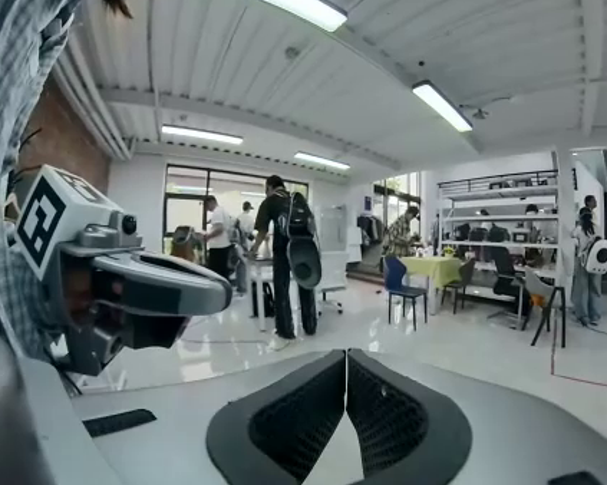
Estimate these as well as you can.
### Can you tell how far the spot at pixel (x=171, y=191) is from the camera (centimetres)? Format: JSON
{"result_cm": 450.6}

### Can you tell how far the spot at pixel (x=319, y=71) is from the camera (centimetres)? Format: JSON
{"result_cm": 204.8}

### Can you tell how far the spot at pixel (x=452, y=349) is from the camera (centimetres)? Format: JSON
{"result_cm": 157.5}

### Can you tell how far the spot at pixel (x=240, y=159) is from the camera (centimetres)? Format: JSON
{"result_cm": 479.7}

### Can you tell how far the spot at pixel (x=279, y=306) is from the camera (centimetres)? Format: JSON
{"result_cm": 211.4}

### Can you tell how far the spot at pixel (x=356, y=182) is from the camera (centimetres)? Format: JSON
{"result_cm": 531.0}

